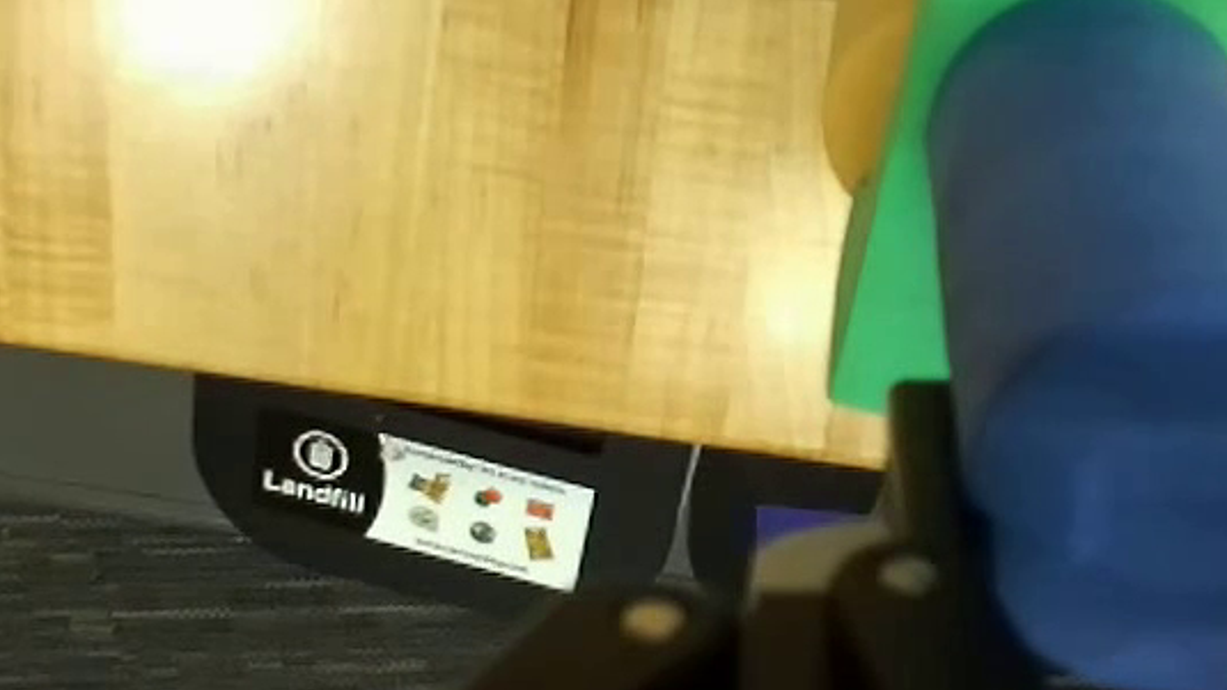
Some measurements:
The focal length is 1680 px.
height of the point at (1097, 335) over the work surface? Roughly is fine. 26 cm
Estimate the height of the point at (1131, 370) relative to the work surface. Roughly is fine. 26 cm
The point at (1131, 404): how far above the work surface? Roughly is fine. 26 cm
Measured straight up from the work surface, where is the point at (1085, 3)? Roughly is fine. 19 cm
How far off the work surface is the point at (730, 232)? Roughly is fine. 0 cm
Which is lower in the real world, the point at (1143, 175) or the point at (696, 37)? the point at (696, 37)
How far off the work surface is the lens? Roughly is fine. 38 cm
